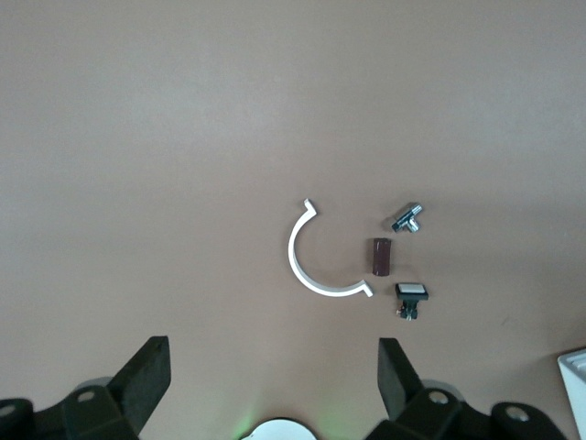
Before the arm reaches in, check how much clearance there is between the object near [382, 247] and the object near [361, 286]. 22 mm.
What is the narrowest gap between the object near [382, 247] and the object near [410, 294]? 28 mm.
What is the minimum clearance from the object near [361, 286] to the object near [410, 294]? 40 mm.
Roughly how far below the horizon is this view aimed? 77 degrees.
